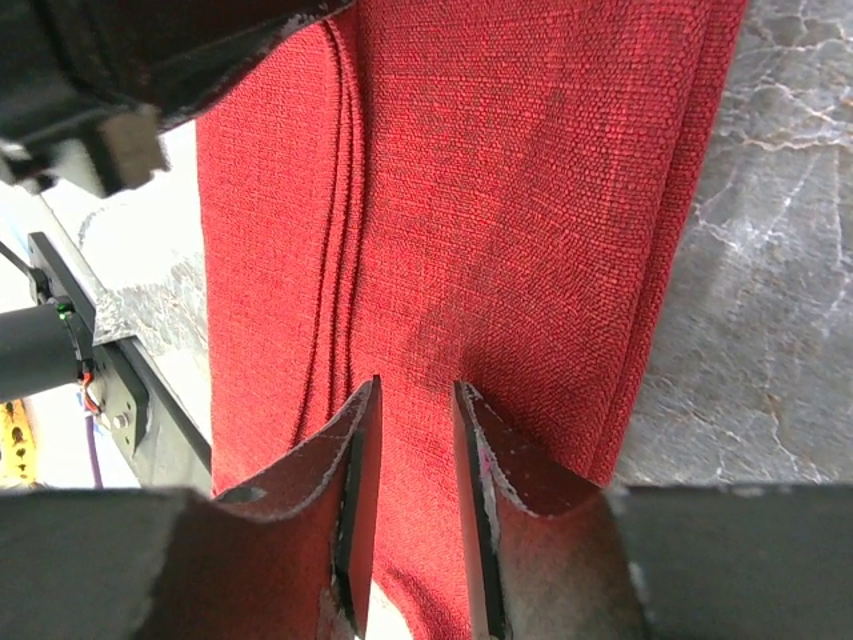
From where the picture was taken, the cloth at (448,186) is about 6 inches away.
